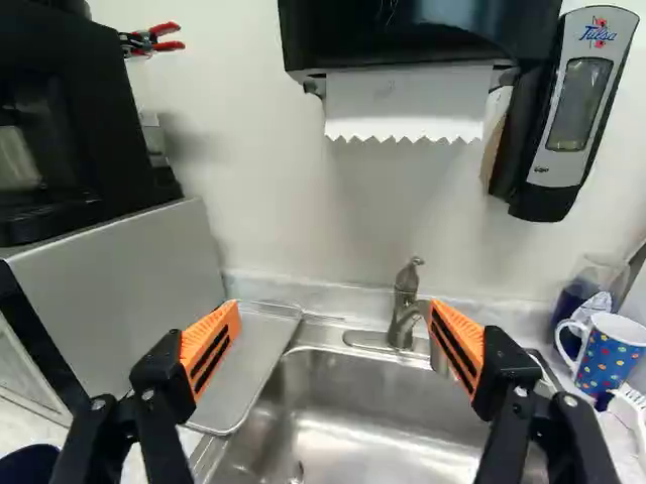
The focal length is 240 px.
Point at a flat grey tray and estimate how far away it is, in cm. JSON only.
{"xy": [248, 365], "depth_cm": 52.0}
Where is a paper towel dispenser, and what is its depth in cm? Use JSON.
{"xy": [414, 35], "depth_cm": 25.0}
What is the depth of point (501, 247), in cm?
53.1
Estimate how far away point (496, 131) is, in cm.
44.8
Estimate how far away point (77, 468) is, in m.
0.077
